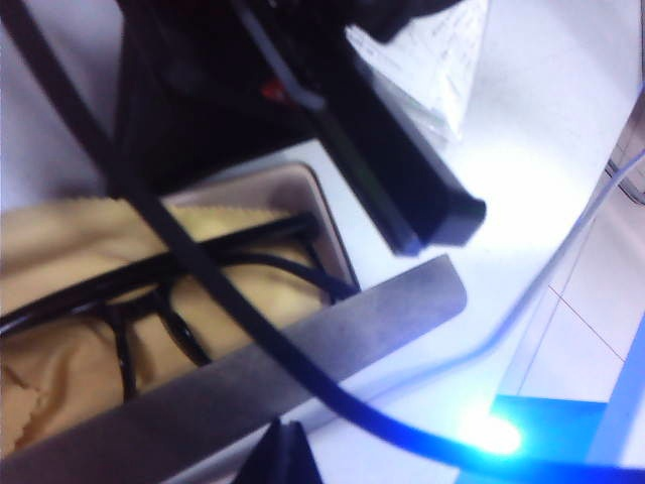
Q1. Not the pixel distance, the real one: how far is the spot at pixel (215, 397) from the spot at pixel (334, 116), in cm?
A1. 6.6 centimetres

Q2. Not the pixel distance, the real one: how far is the spot at pixel (309, 167) from the spot at pixel (538, 336), in cm?
A2. 127.2 centimetres

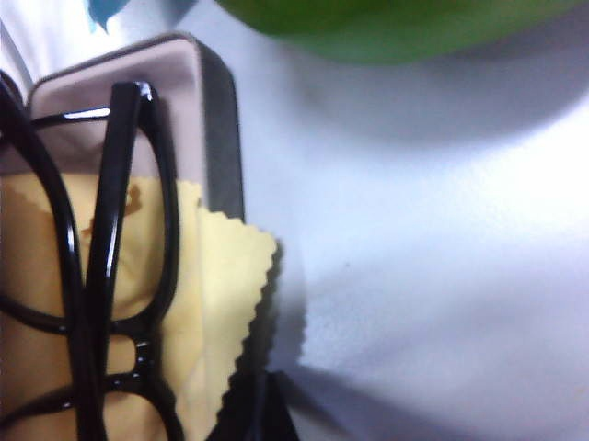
Q3. Not the pixel distance, the real one: how far is the spot at pixel (419, 281) from the spot at pixel (525, 212), in cm?
A3. 2.5 centimetres

Q4. Not the pixel distance, the real one: how far is the spot at pixel (99, 255) from the spot at pixel (277, 240), in cm?
A4. 4.1 centimetres

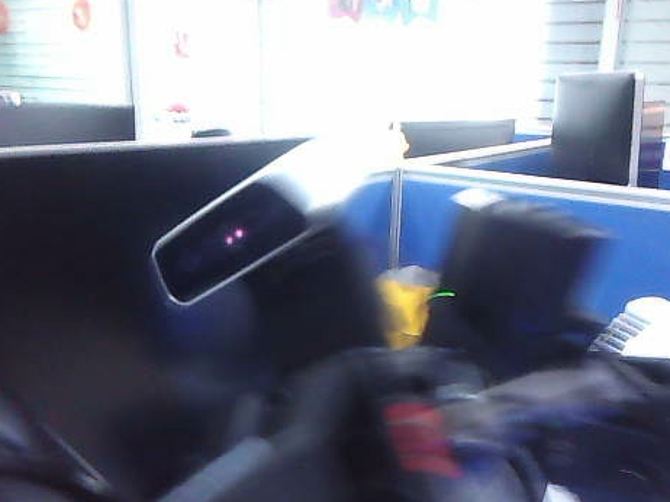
Q5. Not the pixel distance, the real one: how far is the spot at pixel (443, 108) from the spot at pixel (300, 160), in cm?
A5. 237.9 centimetres

Q6. Not the pixel distance, the real one: how far is the spot at pixel (35, 124) from the spot at pixel (10, 359), in cm?
A6. 39.7 centimetres

